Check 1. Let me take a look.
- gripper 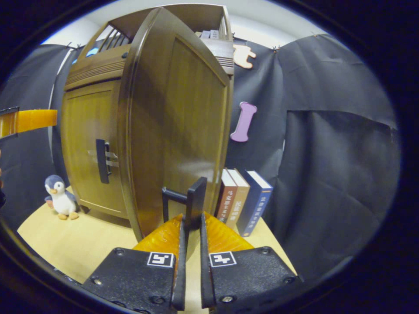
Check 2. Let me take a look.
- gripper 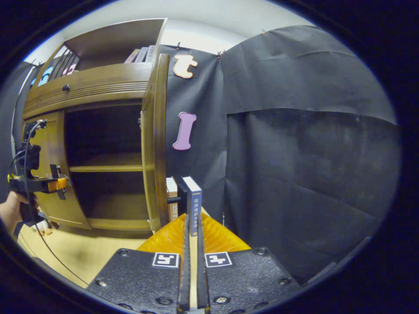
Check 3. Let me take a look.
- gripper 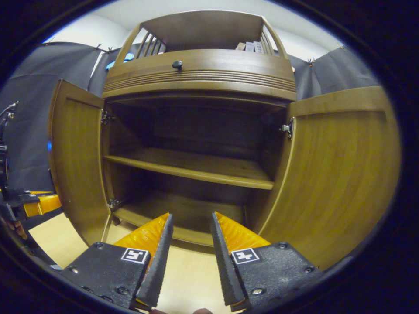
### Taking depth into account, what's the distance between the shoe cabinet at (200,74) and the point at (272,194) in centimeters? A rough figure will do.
38

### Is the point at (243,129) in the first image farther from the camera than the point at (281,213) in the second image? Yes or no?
yes

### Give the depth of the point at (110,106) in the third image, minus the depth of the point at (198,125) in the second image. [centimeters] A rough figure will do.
-71

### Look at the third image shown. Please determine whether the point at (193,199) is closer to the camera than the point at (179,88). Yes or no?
no

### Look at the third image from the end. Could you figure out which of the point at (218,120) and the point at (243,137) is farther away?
point at (243,137)

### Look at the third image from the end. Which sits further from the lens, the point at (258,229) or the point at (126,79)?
point at (258,229)

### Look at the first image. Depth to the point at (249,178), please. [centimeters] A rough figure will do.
53

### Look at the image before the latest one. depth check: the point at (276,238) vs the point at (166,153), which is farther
point at (166,153)

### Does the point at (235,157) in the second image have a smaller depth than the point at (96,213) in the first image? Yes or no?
no

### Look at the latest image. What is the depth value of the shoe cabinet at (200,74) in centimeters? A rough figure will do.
27

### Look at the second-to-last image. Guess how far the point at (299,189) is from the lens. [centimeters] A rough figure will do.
53

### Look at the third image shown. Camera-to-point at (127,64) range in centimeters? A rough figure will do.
28

